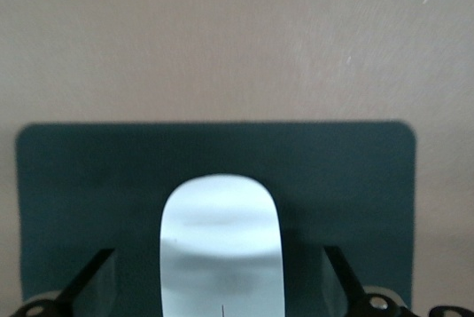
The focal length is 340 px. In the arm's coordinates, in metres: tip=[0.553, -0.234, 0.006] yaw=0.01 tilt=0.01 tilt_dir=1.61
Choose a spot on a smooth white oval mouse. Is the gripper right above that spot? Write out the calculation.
Smooth white oval mouse: at (221, 253)
Going straight down, the gripper lands at: (222, 253)
Gap right in the image ≈ -0.001 m
Gap up in the image ≈ 0.001 m
Image right, in the arm's axes = (cos(yaw), sin(yaw)) = (cos(0.01), sin(0.01)) = (1.000, 0.010)
Image up, in the arm's axes = (-sin(yaw), cos(yaw)) = (-0.010, 1.000)
Move = gap right × image right + gap up × image up = -0.001 × (1.000, 0.010) + 0.001 × (-0.010, 1.000) = (-0.001, 0.001) m
Target = tip + move = (0.553, -0.234) + (-0.001, 0.001) = (0.552, -0.233) m
Length of the move = √((-0.001)² + 0.001²) = 0.001 m
Lined up (within 0.02 m)? 0.001 < 0.02, so yes
